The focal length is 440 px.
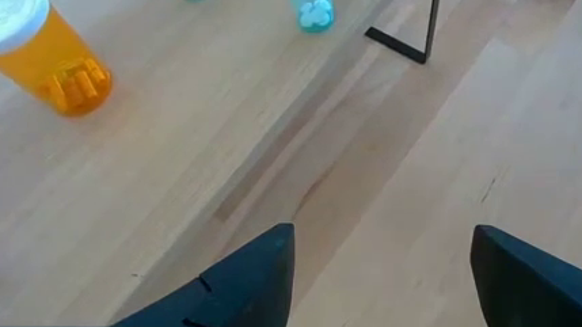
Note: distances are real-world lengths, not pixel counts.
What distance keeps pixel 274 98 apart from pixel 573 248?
26.2 cm

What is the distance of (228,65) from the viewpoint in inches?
10.54

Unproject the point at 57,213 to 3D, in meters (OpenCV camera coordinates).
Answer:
(-0.124, 0.027, 0.250)

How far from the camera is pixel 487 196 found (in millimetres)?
350

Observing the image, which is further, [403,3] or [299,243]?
[403,3]

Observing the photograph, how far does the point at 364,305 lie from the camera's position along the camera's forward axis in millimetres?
335

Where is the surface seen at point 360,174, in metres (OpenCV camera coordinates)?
(0.061, 0.010, 0.381)

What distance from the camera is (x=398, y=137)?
0.388 metres

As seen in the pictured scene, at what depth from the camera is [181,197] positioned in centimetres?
23.9

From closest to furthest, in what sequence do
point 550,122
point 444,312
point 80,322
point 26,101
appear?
point 80,322 < point 26,101 < point 444,312 < point 550,122

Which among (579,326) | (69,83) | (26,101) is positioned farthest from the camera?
(26,101)

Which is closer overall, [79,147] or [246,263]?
[246,263]

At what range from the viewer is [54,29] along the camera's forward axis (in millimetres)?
238

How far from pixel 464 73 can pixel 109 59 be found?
0.982 ft

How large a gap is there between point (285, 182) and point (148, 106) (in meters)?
0.155

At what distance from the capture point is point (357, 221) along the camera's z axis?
0.364 meters

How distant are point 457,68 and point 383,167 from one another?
0.125 meters

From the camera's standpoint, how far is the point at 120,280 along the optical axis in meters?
0.226

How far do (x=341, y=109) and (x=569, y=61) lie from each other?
22.0 centimetres

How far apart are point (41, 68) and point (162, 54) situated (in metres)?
0.065

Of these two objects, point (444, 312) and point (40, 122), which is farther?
point (444, 312)

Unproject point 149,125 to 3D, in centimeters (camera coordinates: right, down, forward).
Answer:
(-7.9, -2.1, 26.2)

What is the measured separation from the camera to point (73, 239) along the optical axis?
0.241 meters
